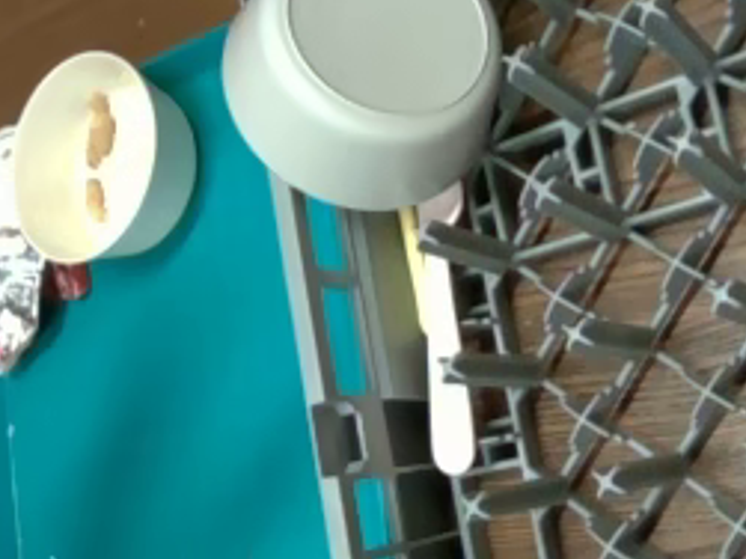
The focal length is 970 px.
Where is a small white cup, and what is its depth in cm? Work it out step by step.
Pixel: (150, 167)
Opposite edges: (96, 51), (111, 253)
Size in the image = sqrt((111 - 96)^2 + (253 - 51)^2) = 203 px
Actual size ≈ 11.8 cm
Distance = focal length * actual size / size in the image = 970 * 11.8 / 203 = 56.4 cm
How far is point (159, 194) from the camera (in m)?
0.530
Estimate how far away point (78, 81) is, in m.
0.567
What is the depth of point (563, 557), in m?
0.424
